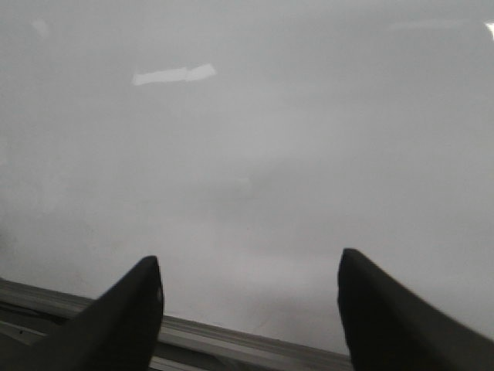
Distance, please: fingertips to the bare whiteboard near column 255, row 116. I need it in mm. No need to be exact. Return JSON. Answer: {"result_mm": 104}
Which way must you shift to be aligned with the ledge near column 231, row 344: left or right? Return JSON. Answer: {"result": "left"}
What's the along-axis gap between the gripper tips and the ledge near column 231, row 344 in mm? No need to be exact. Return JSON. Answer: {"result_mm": 86}
